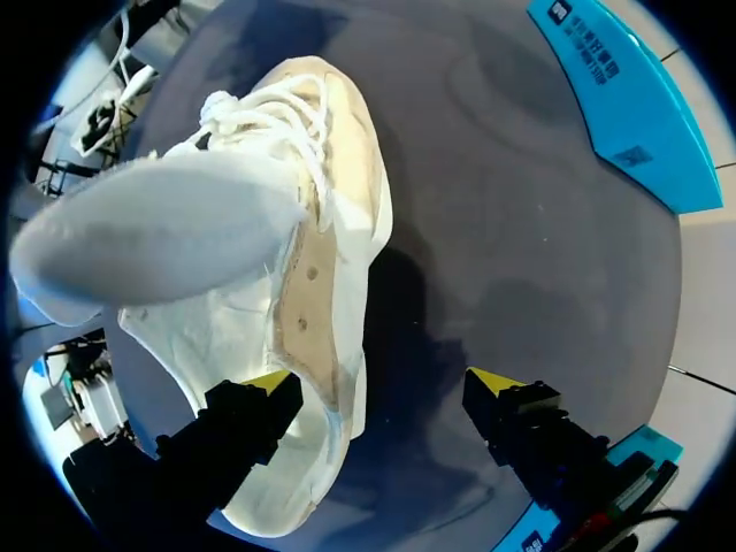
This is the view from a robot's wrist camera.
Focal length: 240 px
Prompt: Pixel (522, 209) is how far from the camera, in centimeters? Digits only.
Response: 16.8

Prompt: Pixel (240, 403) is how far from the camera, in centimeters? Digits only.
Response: 6.6

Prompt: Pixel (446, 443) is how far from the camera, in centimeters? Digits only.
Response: 17.5

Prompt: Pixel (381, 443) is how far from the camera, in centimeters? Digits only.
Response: 17.5

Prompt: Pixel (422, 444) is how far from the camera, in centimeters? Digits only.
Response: 17.5

